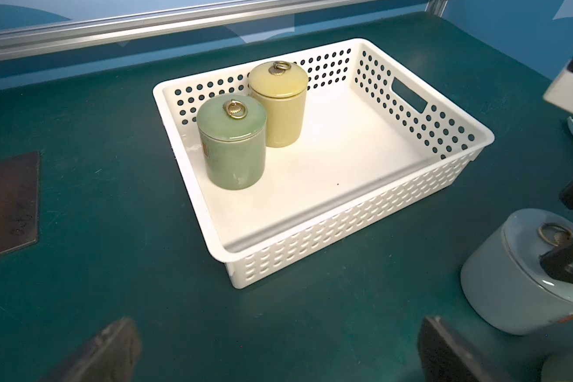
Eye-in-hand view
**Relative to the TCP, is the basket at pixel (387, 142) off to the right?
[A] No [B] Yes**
[B]

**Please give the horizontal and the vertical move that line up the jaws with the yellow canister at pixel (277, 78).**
Left: 0.4 cm, up: 0.2 cm

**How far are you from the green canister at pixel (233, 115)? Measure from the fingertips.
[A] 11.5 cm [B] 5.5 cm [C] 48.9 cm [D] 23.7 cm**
[D]

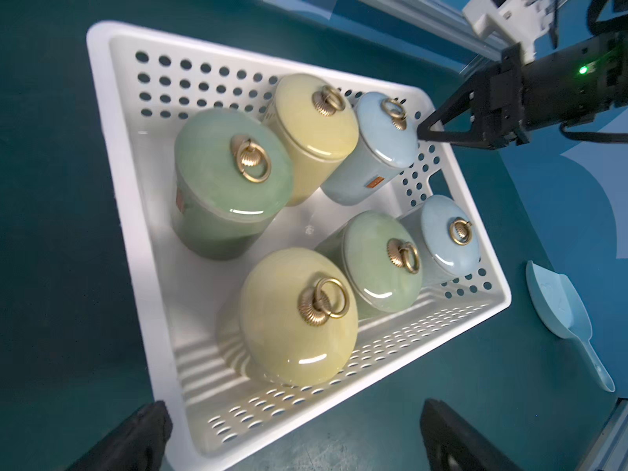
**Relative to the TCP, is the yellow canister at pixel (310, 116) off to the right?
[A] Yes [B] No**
[A]

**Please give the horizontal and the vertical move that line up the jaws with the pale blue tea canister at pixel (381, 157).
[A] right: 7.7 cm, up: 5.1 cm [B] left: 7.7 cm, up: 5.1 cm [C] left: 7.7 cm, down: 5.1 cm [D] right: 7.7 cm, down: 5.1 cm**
[A]

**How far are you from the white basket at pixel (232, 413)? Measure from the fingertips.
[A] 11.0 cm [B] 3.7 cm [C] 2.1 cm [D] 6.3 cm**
[A]

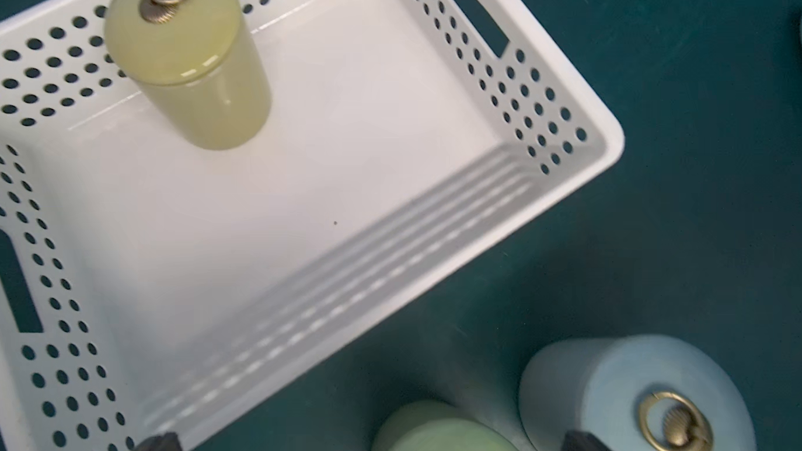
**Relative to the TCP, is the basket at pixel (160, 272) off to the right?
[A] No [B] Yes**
[A]

